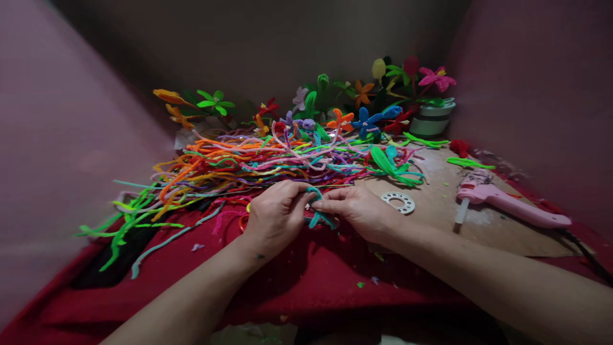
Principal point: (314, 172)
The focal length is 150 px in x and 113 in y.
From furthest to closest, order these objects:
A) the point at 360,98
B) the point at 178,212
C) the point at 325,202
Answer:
1. the point at 360,98
2. the point at 178,212
3. the point at 325,202

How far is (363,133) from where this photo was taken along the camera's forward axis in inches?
15.76

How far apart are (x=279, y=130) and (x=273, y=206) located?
258 mm

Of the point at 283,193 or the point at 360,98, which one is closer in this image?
the point at 283,193

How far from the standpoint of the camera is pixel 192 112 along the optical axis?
0.415 meters

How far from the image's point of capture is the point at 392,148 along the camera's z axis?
0.336 m

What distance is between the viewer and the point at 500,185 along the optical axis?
25.9cm

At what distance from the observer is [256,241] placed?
14.9cm

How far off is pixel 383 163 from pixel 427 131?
8.48 inches

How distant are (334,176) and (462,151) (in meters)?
0.282

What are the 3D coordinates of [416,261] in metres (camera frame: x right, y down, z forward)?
(0.107, 0.124, 0.160)

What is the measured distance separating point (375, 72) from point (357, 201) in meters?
0.412

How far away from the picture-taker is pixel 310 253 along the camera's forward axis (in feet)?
0.715

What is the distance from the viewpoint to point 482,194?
0.737 feet

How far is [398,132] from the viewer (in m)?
0.409

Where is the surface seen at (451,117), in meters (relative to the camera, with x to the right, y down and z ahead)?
(0.328, -0.175, 0.363)

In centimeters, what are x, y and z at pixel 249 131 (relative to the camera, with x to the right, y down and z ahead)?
(-20.5, -17.3, 48.2)

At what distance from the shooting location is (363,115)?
1.228 feet

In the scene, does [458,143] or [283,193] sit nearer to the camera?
[283,193]

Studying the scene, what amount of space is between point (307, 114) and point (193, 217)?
1.302ft

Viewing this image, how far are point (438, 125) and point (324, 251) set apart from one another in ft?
1.486

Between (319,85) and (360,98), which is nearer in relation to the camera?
(319,85)

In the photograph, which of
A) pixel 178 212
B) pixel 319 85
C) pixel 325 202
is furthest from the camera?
pixel 319 85
